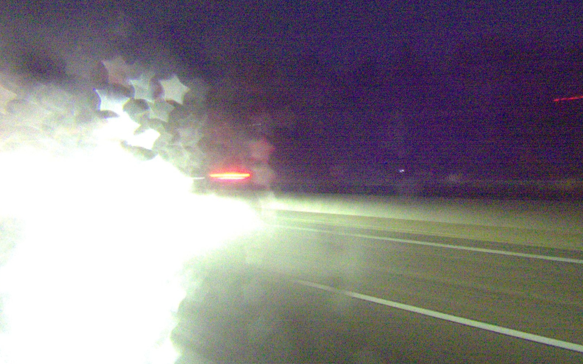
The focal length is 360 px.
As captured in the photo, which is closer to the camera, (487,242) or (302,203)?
(487,242)

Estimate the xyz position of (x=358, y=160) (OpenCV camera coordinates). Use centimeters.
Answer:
(683, -219, 3690)

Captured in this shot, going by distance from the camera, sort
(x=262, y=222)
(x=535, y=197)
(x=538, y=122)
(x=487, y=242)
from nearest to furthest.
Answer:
(x=487, y=242) < (x=535, y=197) < (x=262, y=222) < (x=538, y=122)

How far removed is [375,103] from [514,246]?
2691 cm

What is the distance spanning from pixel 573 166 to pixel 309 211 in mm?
26504

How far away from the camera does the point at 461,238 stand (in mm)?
8417

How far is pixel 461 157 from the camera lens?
31381 mm

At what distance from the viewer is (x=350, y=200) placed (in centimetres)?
1055

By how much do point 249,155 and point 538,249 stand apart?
31.7m

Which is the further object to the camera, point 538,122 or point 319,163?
point 319,163

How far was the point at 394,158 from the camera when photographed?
3541 cm

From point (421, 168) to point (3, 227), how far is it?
3015 centimetres

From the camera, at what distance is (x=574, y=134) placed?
1111 inches

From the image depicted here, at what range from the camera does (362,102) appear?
3979 centimetres

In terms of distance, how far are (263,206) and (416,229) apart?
559cm

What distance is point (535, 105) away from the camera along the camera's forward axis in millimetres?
34087

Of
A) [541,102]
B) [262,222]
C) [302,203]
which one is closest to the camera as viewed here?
[302,203]

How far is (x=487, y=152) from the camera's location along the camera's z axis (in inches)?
1308

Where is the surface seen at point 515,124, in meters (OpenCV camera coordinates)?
(18.64, -4.69, 30.14)

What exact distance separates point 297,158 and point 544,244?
32964mm

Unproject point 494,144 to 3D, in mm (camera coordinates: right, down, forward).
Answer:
(18809, -3442, 33630)

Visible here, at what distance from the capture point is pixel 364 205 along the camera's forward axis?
1029 centimetres

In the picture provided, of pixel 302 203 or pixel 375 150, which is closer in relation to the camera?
pixel 302 203
